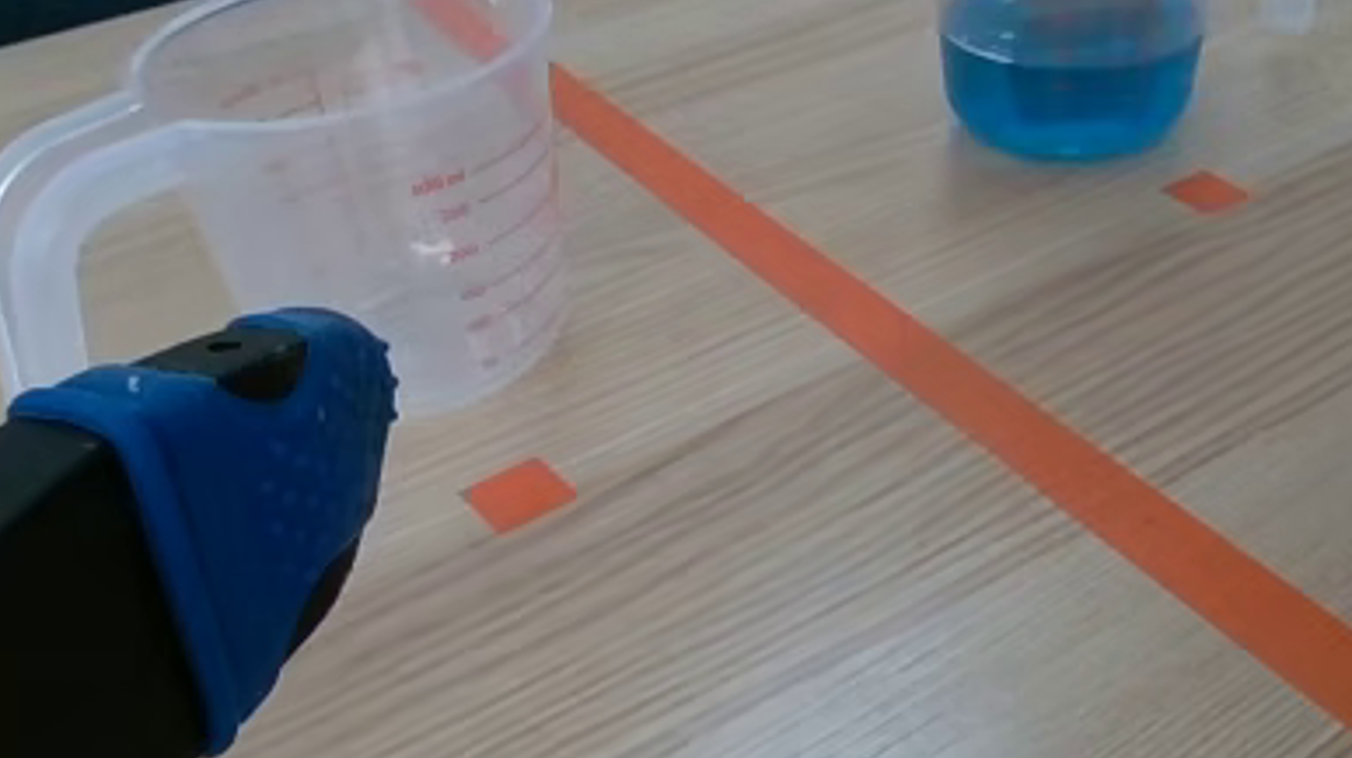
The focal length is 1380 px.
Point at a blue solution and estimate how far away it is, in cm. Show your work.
Position in the image: (1074, 82)
Endpoints: (944, 69), (1192, 75)
Size in the image = √((1192 − 944)² + (75 − 69)²) = 248 px
Real size ≈ 7.3 cm
Depth = focal length × real size ÷ size in the image = 1380 × 7.3 ÷ 248 = 40.6 cm
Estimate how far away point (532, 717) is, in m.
0.26
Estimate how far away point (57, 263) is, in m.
0.28
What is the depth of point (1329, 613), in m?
0.27
